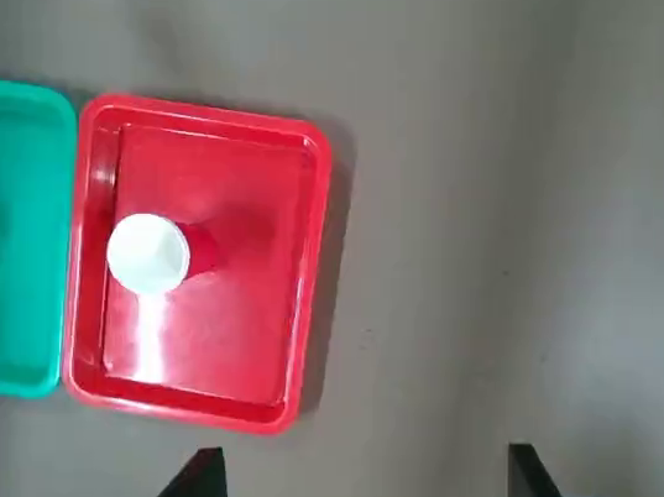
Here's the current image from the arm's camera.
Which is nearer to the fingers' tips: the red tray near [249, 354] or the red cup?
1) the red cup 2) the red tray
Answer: 1
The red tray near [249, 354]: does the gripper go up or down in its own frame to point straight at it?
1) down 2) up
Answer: 1
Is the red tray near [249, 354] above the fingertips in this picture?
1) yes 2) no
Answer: 1
